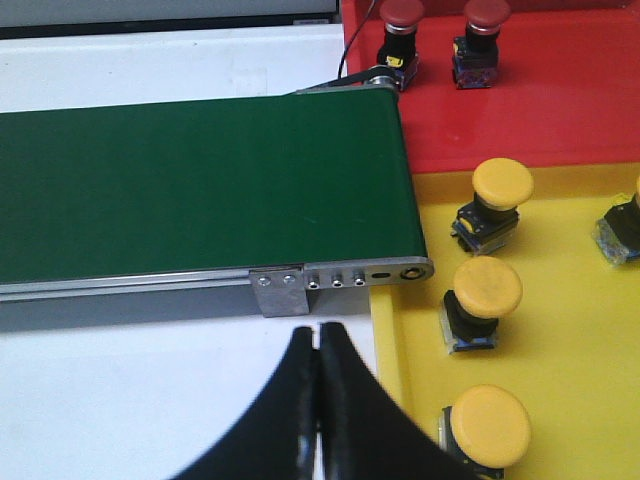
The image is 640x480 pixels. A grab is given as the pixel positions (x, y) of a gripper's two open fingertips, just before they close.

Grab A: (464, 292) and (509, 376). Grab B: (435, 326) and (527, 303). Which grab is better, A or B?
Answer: B

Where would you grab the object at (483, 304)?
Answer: [[432, 281], [525, 331]]

